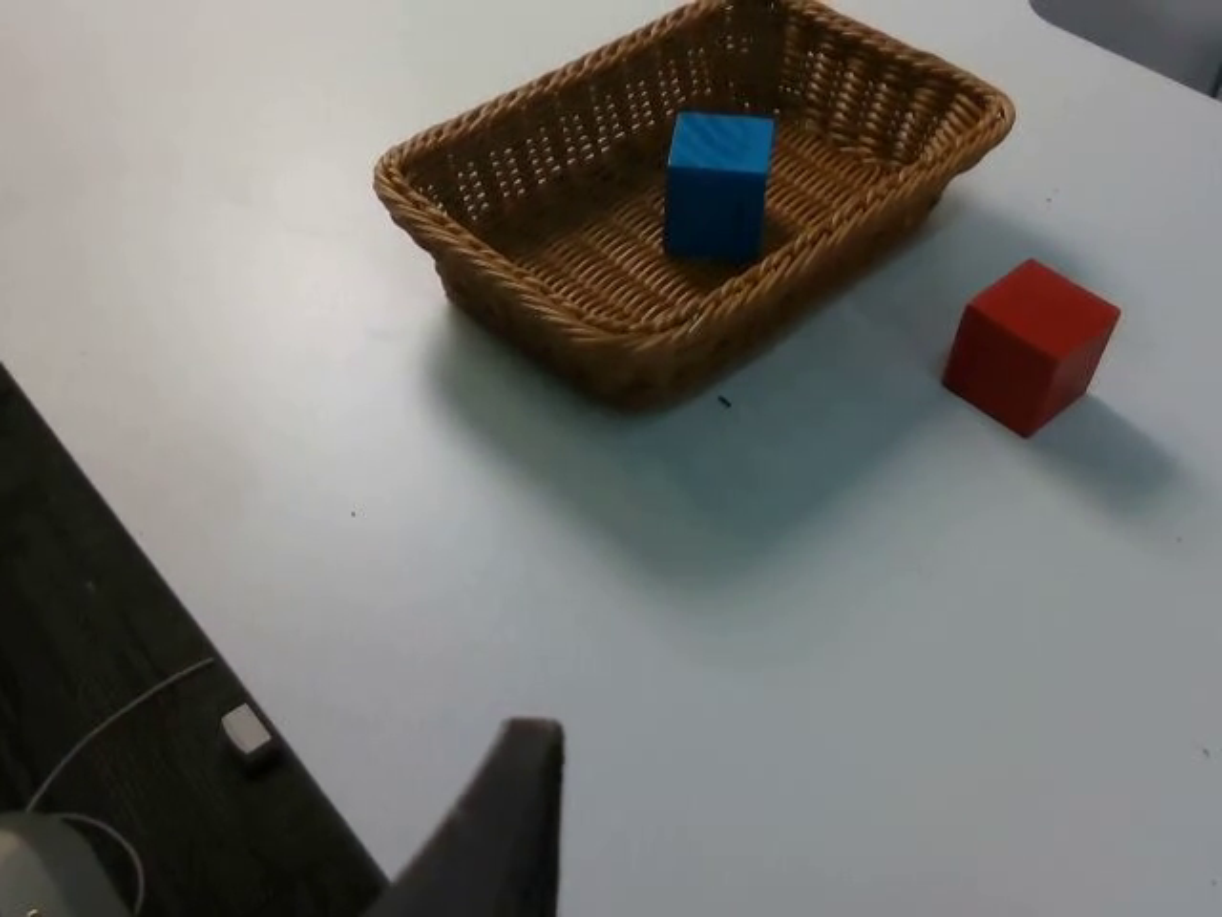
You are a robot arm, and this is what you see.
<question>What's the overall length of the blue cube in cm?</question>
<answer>7.1</answer>
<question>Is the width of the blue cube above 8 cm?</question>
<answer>no</answer>
